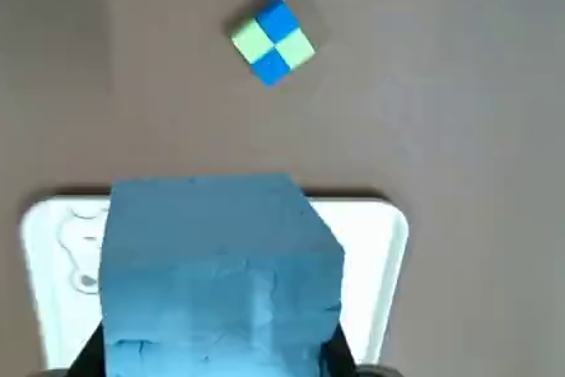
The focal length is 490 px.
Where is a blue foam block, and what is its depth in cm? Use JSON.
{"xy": [222, 266], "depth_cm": 11.6}
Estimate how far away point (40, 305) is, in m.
0.408
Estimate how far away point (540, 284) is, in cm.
45.9
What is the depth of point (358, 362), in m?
0.484
